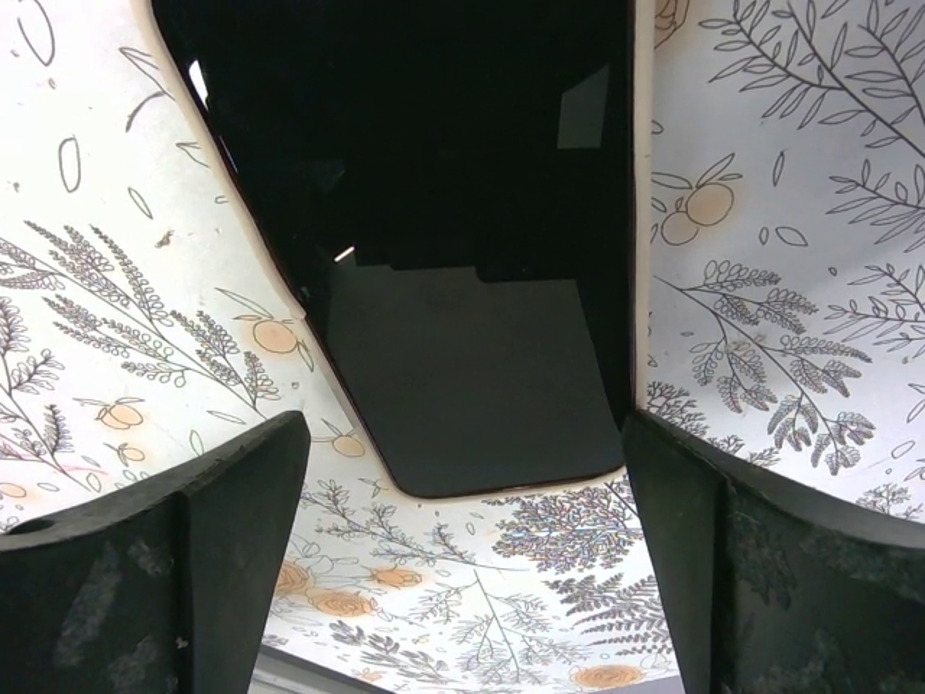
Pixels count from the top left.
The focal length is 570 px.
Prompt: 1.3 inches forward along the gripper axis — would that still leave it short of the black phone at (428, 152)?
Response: No.

